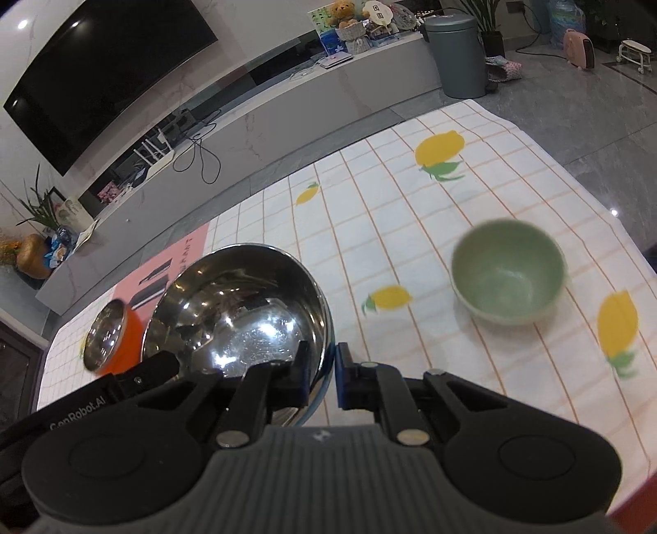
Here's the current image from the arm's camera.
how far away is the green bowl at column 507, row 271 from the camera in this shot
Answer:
23.9 centimetres
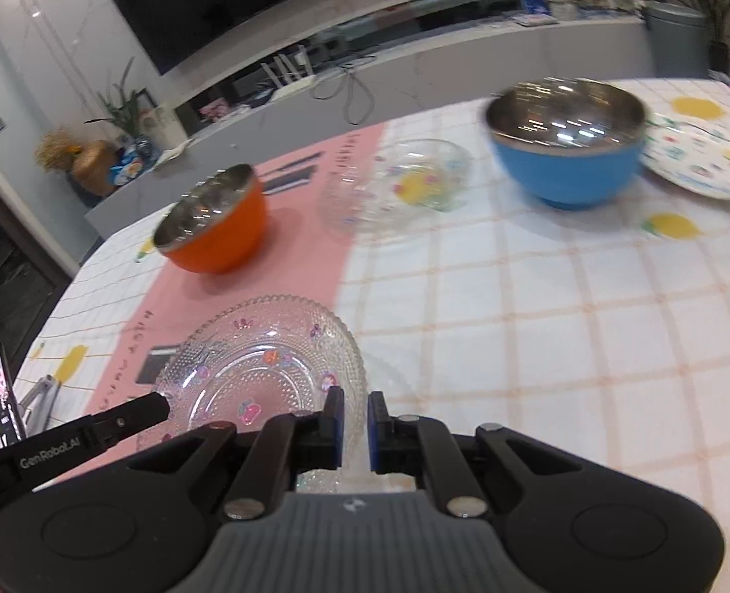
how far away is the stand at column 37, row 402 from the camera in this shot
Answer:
35.8 centimetres
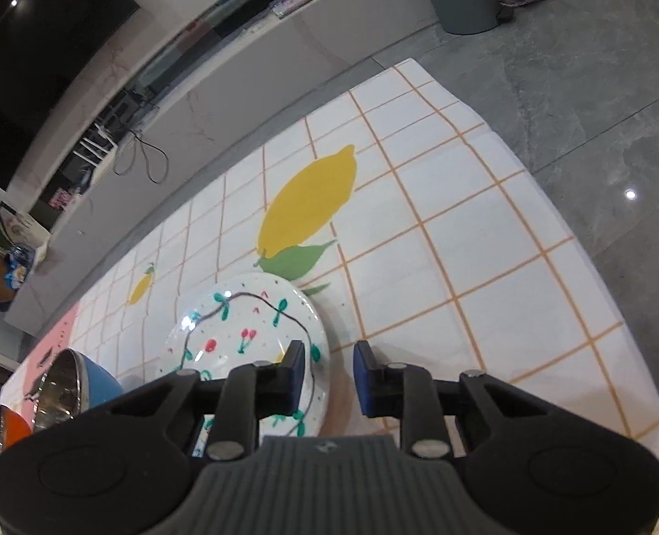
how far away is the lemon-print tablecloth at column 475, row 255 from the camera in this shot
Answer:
16.0 centimetres
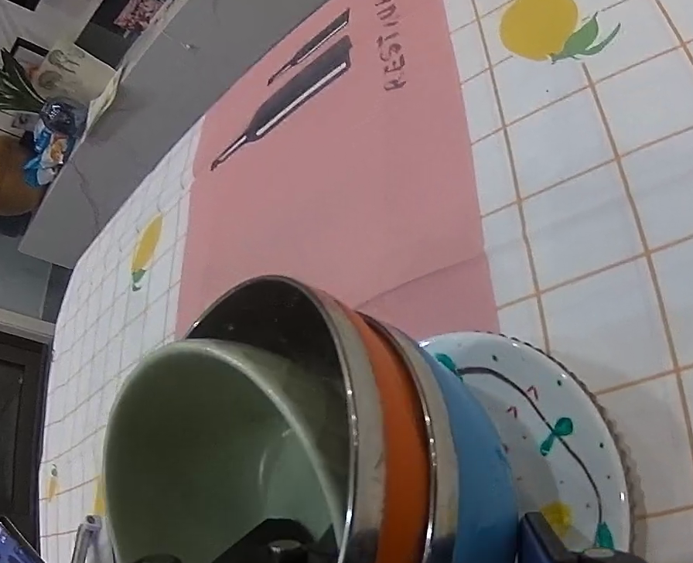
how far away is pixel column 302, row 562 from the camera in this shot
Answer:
10.4 centimetres
